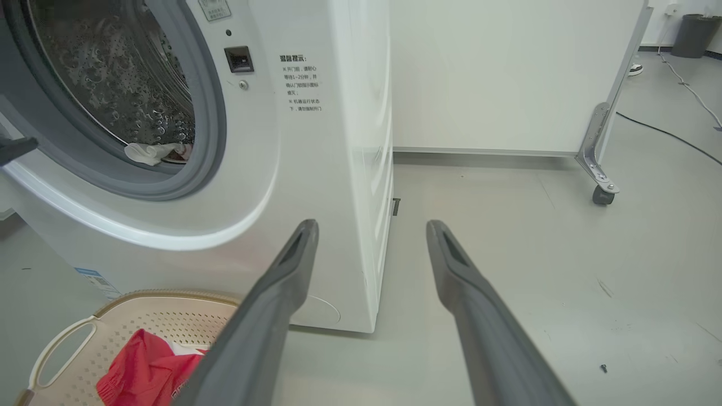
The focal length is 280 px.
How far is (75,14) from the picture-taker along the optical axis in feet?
1.26

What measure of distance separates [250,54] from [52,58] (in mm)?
328

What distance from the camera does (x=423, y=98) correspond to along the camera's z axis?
0.74 meters

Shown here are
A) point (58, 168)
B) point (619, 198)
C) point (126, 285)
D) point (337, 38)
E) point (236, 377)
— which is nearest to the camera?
point (236, 377)

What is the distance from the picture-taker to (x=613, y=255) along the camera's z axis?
570 mm

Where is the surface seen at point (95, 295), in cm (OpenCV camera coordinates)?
(-57.6, 20.4, 58.5)

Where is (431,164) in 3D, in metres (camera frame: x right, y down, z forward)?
(0.227, -0.117, 0.886)

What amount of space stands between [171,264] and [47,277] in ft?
1.78

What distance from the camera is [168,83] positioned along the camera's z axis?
58.4 centimetres

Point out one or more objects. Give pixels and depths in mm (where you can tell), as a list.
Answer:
- cable [665, 132]
- castor [601, 195]: 675 mm

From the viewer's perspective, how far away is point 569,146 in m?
0.75

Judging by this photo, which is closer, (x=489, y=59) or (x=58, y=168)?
(x=58, y=168)

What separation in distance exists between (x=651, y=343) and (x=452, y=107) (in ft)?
2.04

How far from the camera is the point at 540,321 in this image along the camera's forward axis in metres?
0.47

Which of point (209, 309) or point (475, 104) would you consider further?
point (475, 104)

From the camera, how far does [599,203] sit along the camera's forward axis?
2.277ft

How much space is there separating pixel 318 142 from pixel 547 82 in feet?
2.24

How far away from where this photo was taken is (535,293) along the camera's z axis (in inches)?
20.35
